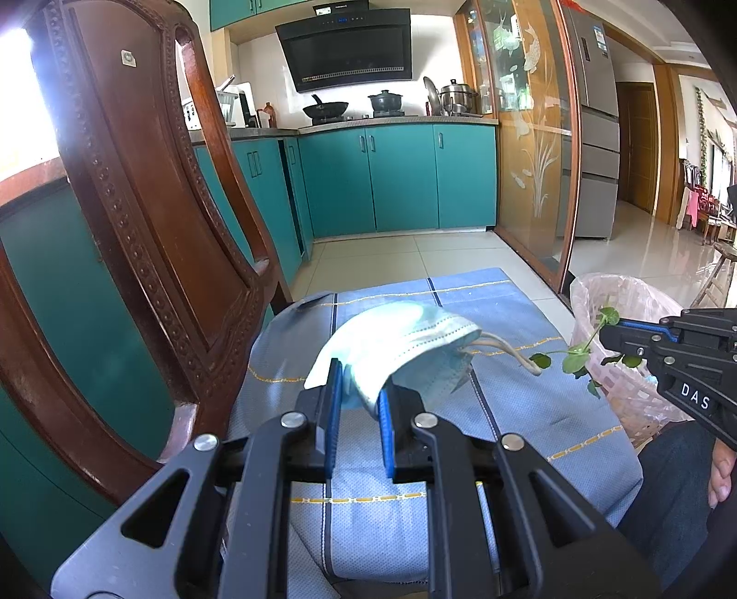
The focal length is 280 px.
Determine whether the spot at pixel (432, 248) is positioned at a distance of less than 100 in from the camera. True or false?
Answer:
True.
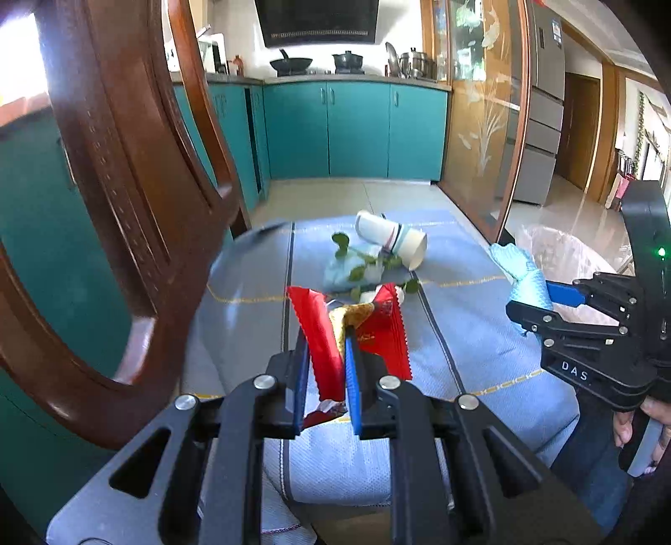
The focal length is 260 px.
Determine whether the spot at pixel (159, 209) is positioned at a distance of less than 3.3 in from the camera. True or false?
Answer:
False.
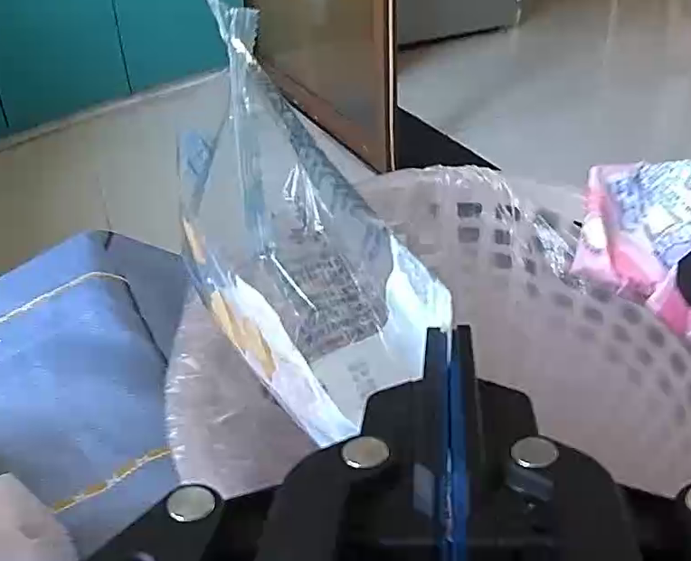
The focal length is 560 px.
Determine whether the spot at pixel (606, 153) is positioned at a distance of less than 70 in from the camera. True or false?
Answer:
True.
